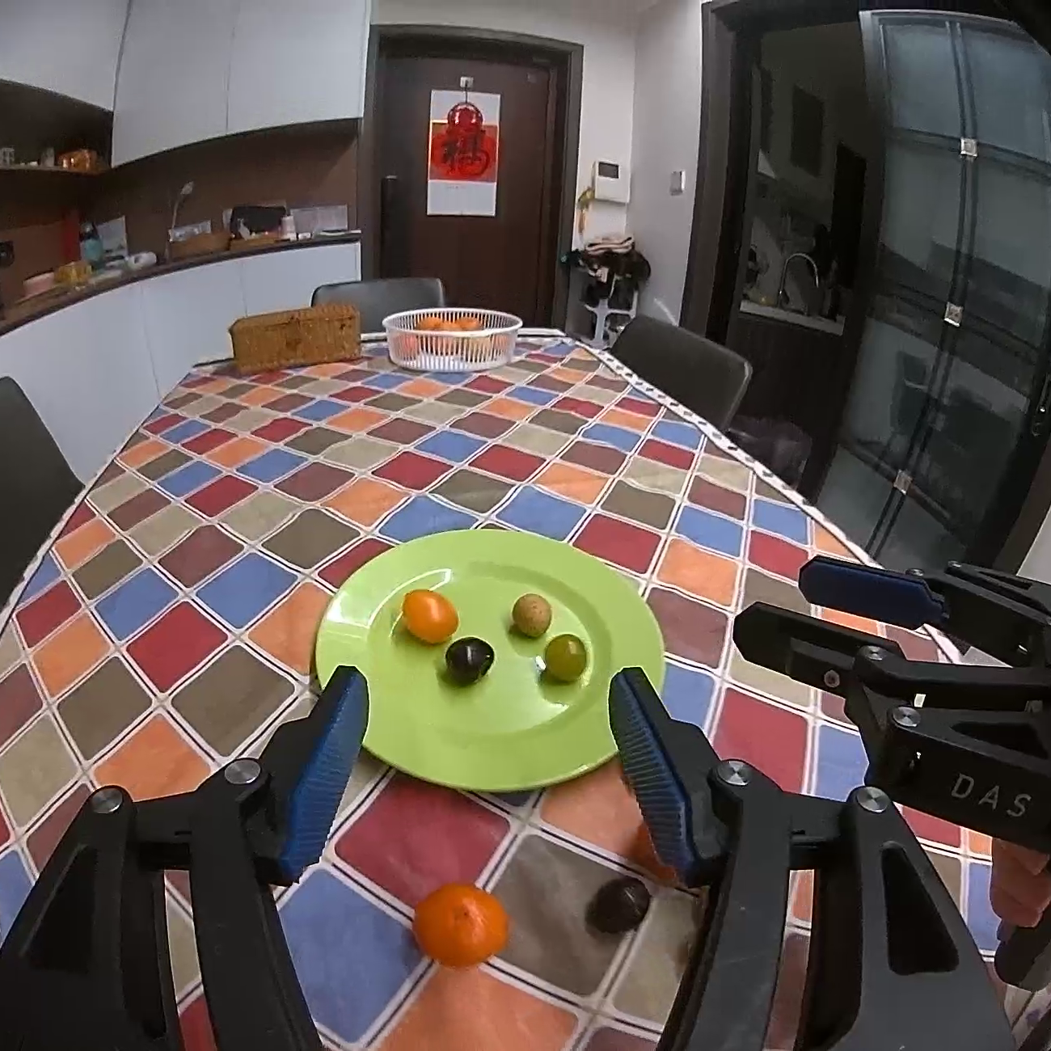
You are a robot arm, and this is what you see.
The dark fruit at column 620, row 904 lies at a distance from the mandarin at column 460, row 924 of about 0.07 meters.
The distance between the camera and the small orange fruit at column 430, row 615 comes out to 0.31 meters.
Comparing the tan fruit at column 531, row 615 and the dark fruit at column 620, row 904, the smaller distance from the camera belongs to the dark fruit.
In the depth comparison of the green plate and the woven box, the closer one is the green plate.
